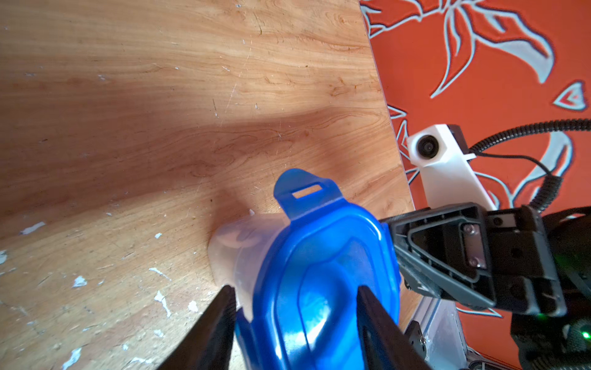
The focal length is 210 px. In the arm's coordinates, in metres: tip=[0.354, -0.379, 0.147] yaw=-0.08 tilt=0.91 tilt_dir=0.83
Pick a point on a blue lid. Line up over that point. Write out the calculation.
Blue lid: pixel (331, 253)
Spot straight below the gripper: (298, 296)
Gap right in the image ~ 0.009 m
Gap up in the image ~ 0.019 m
Image right, in the arm's axes = (cos(yaw), sin(yaw)) = (cos(-0.08), sin(-0.08)) = (0.997, -0.080)
Image up, in the arm's axes = (-sin(yaw), cos(yaw)) = (0.080, 0.997)
Move = gap right * image right + gap up * image up = 0.009 * (0.997, -0.080) + 0.019 * (0.080, 0.997) = (0.010, 0.018) m
New position = tip + move = (0.354, -0.379) + (0.010, 0.018) = (0.364, -0.361) m
Distance to move = sqrt(0.010**2 + 0.018**2) = 0.021 m
Lined up before the move (within 0.02 m)? 0.021 >= 0.02, so no
